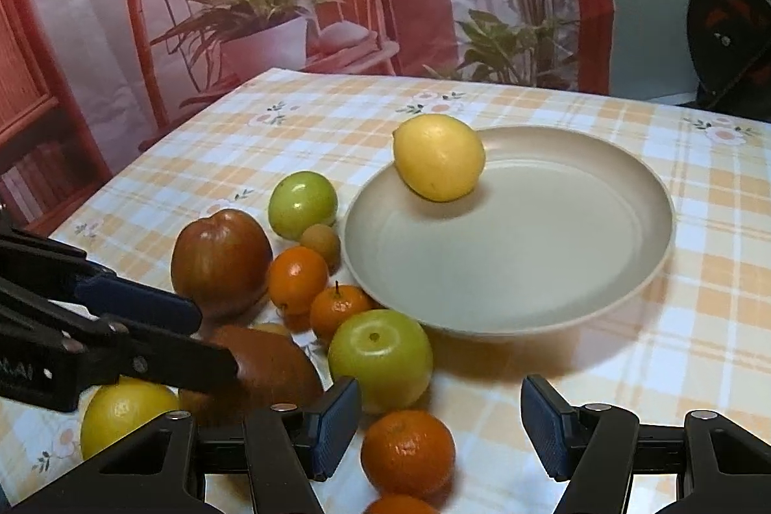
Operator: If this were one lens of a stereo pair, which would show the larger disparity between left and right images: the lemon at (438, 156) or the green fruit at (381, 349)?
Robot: the green fruit
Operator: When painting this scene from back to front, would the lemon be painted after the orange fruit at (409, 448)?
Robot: no
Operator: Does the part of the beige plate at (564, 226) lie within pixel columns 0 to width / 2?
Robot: no
